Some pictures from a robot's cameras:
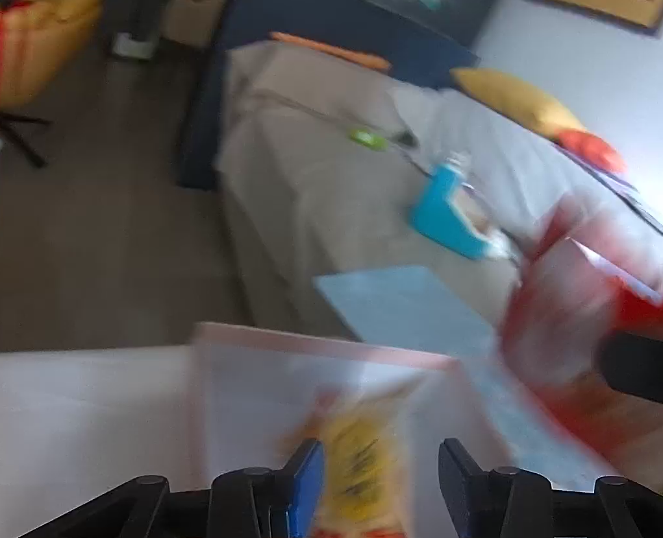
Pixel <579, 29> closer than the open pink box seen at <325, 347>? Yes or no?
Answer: No
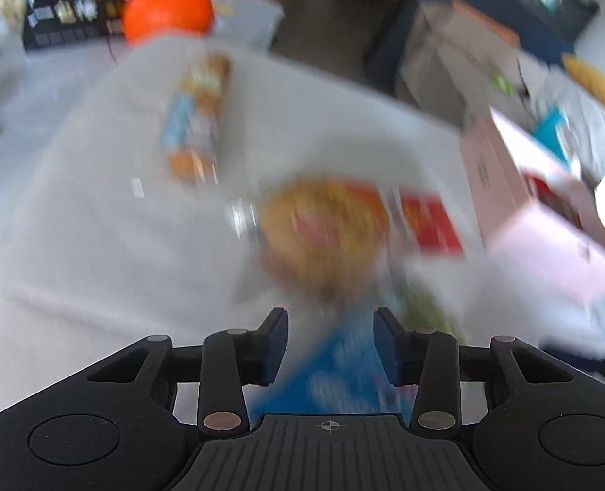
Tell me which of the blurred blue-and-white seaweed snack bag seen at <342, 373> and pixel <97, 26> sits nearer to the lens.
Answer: blurred blue-and-white seaweed snack bag seen at <342, 373>
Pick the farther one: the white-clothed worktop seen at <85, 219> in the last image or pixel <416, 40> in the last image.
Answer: pixel <416, 40> in the last image
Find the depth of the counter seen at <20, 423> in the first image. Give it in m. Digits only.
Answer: 0.25
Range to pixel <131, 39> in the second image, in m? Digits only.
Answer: 0.46
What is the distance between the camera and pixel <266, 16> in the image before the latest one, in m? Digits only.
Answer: 1.52
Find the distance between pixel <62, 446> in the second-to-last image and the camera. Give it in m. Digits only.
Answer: 0.25
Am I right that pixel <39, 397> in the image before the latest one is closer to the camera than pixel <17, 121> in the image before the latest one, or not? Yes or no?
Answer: Yes
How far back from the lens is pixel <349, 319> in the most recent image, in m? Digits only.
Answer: 0.19
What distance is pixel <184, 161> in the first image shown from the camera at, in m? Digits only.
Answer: 1.78
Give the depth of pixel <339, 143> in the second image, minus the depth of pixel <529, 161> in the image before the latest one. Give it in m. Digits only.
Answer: -0.93
